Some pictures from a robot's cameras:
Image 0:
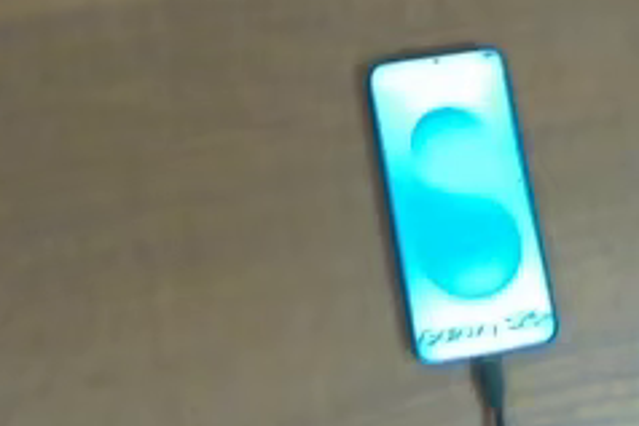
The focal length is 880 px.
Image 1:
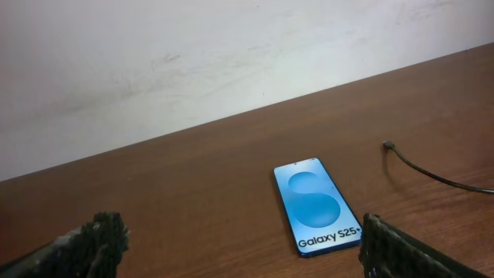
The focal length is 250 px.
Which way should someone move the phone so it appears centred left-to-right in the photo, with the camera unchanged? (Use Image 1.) left
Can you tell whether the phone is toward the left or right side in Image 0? right
